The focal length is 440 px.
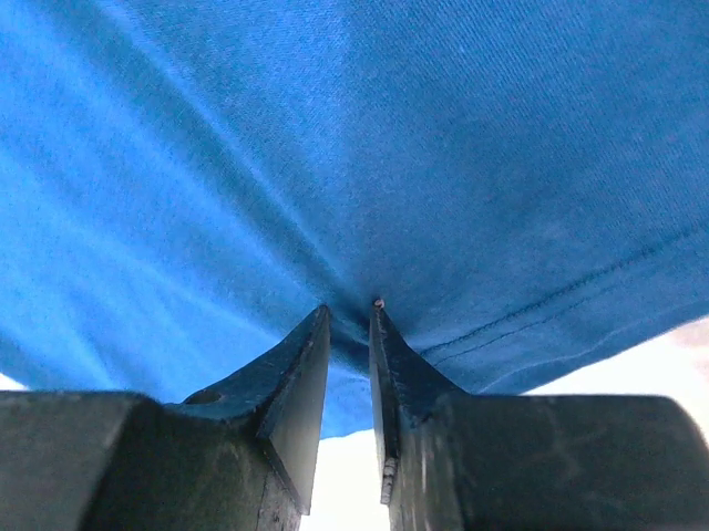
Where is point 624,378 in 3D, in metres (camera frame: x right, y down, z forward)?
(0.095, 0.042, 0.157)

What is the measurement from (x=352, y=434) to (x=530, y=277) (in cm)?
12.2

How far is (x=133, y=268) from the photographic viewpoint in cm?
16.2

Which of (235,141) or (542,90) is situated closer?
(542,90)

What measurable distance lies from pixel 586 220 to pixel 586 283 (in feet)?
0.072

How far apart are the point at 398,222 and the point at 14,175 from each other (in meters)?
0.126

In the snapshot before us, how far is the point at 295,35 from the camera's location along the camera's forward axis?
102mm

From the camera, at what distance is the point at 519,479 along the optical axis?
0.030m

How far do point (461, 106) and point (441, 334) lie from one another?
0.255 ft

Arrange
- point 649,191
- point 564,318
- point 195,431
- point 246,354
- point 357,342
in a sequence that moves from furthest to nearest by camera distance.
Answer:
point 246,354 > point 357,342 > point 564,318 > point 649,191 > point 195,431

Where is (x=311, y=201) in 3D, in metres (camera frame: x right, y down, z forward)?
(-0.015, -0.018, 0.124)

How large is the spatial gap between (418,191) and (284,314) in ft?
0.226

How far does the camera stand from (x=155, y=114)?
0.388 ft

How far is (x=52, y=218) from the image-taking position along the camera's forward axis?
14.9 cm

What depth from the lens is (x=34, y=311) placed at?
0.193 metres

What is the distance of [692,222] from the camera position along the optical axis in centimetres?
10.9

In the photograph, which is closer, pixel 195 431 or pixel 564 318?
pixel 195 431

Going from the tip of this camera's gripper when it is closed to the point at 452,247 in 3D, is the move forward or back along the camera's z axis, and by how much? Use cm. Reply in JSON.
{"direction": "back", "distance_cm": 2.0}

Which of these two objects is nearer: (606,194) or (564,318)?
(606,194)

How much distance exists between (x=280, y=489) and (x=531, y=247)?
90 mm

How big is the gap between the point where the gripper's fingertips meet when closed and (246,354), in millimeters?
57

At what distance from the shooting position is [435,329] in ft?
0.488

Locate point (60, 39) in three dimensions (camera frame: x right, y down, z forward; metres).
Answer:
(-0.076, -0.056, 0.108)

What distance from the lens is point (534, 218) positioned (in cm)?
11.8

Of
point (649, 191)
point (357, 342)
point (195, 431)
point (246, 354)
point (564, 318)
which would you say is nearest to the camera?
point (195, 431)

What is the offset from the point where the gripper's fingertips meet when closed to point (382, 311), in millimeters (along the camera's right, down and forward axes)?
(11, -3, -11)

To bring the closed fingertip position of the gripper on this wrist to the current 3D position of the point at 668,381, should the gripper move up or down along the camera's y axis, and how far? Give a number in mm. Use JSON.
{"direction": "down", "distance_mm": 24}
